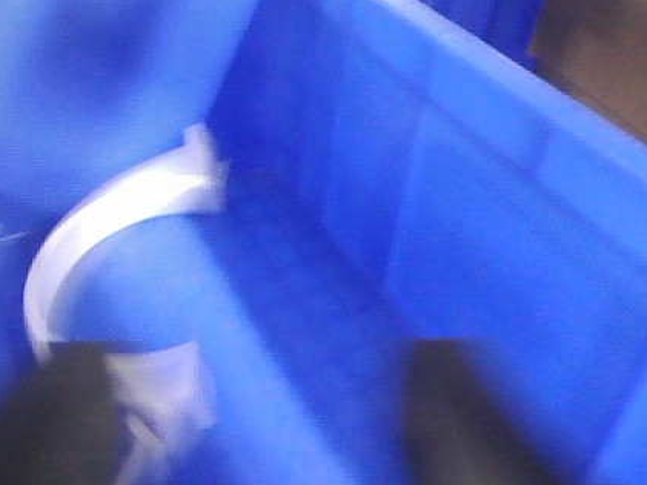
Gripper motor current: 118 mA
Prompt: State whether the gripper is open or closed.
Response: The gripper is open.

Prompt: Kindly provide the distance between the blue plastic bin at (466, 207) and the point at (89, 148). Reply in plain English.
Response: The 3D distance between the blue plastic bin at (466, 207) and the point at (89, 148) comes to 21.2 cm.

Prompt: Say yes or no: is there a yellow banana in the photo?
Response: No, there isn't.

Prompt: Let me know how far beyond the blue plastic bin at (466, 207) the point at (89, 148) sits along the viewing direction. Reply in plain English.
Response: Along the viewing axis, the point at (89, 148) lies beyond the blue plastic bin at (466, 207) by 7.5 cm.

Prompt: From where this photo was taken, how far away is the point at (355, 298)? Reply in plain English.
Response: Relative to the camera, the point at (355, 298) sits at a depth of 42.0 cm.

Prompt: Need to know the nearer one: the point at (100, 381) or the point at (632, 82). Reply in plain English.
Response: The point at (100, 381) and the point at (632, 82) differ in depth, and the closer of them is the point at (100, 381).

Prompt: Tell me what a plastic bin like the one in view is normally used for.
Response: Storing or carrying items

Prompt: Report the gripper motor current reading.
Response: 118 mA

